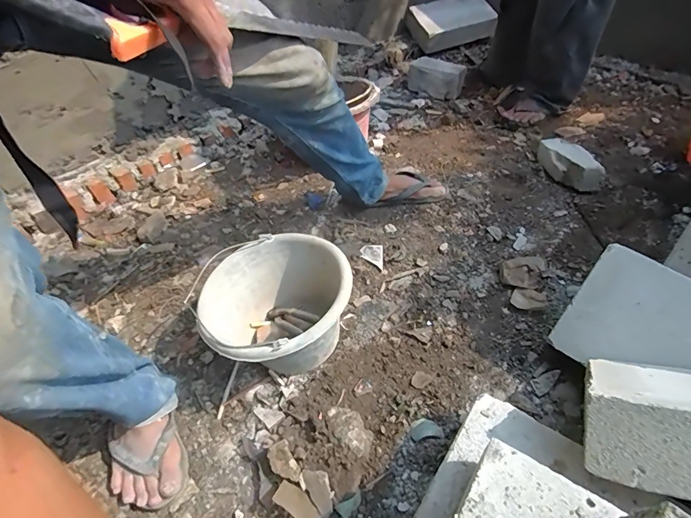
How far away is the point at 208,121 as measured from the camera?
136.3cm

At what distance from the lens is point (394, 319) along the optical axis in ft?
2.62

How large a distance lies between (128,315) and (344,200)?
0.55 metres

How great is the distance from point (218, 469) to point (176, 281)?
1.443 ft

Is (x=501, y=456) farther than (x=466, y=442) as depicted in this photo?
No

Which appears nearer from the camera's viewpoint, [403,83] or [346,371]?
[346,371]

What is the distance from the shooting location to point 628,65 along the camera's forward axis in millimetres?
1509

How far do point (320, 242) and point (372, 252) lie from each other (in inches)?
8.74

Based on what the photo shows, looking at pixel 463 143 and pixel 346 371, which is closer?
pixel 346 371

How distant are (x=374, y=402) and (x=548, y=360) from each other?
32.0cm

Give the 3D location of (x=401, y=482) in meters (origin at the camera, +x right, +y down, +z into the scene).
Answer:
(0.087, 0.339, 0.609)

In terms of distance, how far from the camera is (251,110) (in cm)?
66.7

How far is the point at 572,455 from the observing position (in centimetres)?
50.9

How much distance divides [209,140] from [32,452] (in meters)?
1.17

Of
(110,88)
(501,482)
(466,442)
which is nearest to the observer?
(501,482)

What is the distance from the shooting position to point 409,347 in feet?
2.46

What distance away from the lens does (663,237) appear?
0.88m

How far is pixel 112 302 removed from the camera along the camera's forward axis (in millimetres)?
936

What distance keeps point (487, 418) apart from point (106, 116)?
1226mm

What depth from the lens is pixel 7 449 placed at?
0.28 meters

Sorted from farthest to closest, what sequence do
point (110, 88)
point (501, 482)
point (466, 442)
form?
point (110, 88)
point (466, 442)
point (501, 482)

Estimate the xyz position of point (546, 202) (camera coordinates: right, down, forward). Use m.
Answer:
(0.524, -0.146, 1.007)

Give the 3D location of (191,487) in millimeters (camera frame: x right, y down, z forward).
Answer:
(-237, 357, 654)
